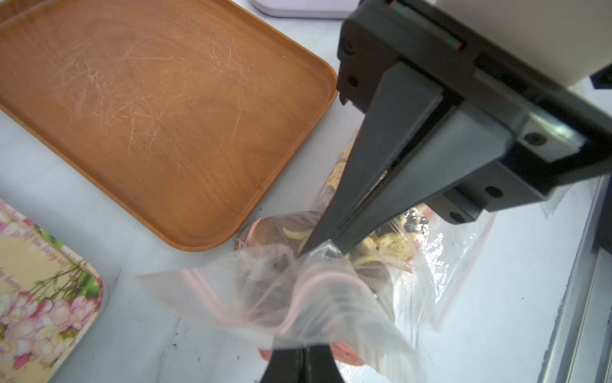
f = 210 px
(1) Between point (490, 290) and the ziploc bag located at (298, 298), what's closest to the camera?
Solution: The ziploc bag located at (298, 298).
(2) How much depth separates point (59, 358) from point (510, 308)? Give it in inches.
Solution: About 2.1in.
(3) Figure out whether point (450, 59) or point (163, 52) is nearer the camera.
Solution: Point (450, 59).
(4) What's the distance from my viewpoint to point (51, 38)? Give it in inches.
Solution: About 8.1in.
